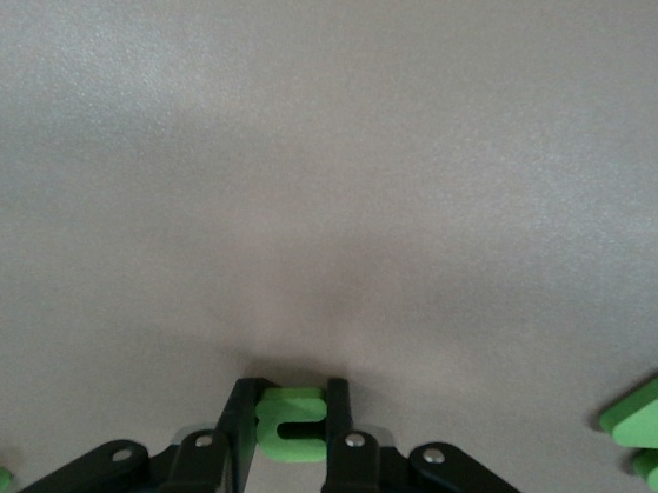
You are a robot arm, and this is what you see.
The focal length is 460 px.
Find the depth of point (75,485). No need to be exact. Answer in a sentence. -> Seen from the camera, point (75,485) lies at a depth of 10 cm.
How far from the camera would you say point (610,170) is? No need to be exact. Answer in a sentence. -> In camera coordinates, point (610,170) has a depth of 14 cm.
For the log: distance between point (53,59) and point (208,302)? No need to be exact. Answer in a sentence. -> The real-world distance between point (53,59) and point (208,302) is approximately 9 cm.
How far is point (208,302) from where the picture was taken? No need to be exact. Answer in a sentence. -> From where the picture was taken, point (208,302) is about 15 cm away.
Where along the depth axis is point (53,59), counting from the camera? No need to be exact. Answer in a sentence. -> The distance from the camera to point (53,59) is 14 cm.
What's the distance to point (192,241) from the camera position? No need to be exact. Answer in a sentence. -> The distance from the camera to point (192,241) comes out to 15 cm.
Determine whether point (331,145) is positioned at a distance of less than 10 cm from the camera. (Y/N) -> N.
